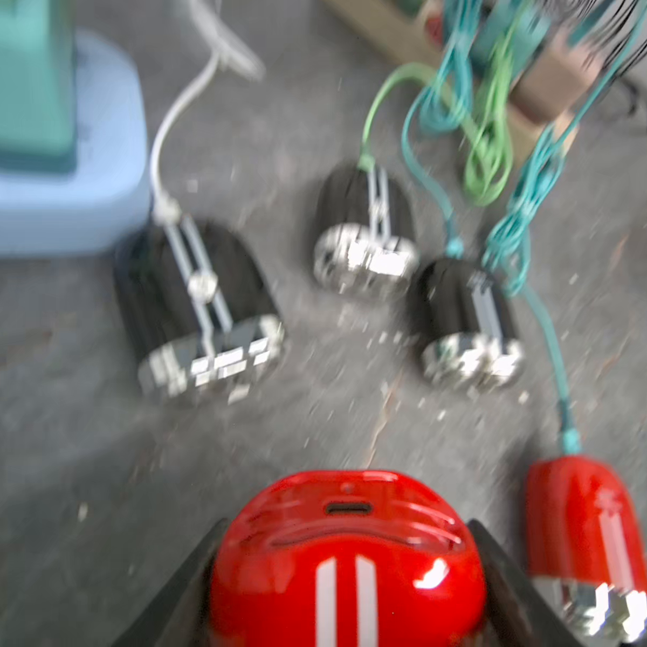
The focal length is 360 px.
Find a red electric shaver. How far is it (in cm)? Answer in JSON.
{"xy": [347, 566], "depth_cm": 6.1}
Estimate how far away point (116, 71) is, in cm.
16.3
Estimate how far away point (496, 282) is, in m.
0.20
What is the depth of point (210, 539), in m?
0.08
